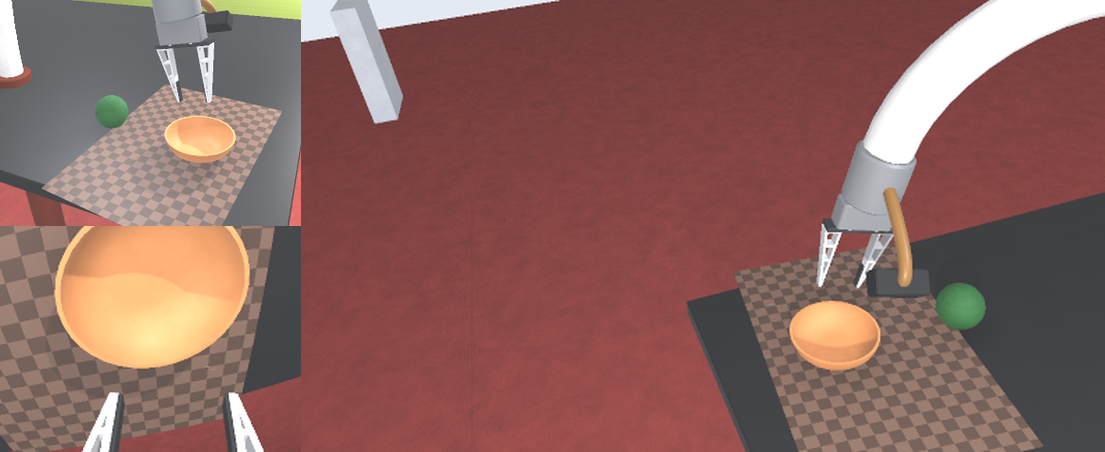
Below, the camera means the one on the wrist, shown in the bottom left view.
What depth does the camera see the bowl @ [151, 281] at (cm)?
20.0 centimetres
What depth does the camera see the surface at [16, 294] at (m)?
0.189 metres
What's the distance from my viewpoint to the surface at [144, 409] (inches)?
11.5 inches
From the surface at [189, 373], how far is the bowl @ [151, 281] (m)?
0.105 metres
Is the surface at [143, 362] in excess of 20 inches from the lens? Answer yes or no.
No
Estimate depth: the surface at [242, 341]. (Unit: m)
0.256 metres
